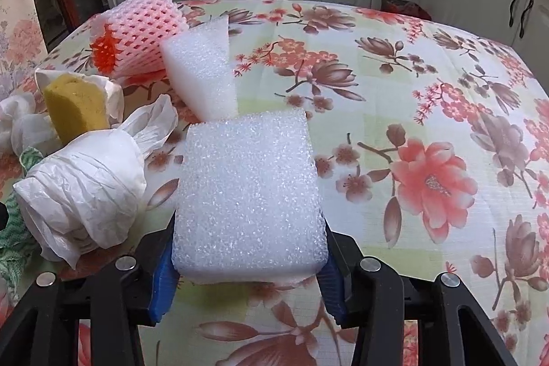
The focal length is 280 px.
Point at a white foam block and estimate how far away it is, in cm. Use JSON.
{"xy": [249, 220], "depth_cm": 9.2}
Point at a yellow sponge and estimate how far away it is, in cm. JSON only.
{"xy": [76, 104], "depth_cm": 15.4}
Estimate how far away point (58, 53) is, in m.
0.359
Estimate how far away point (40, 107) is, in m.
0.269
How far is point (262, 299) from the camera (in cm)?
13.3
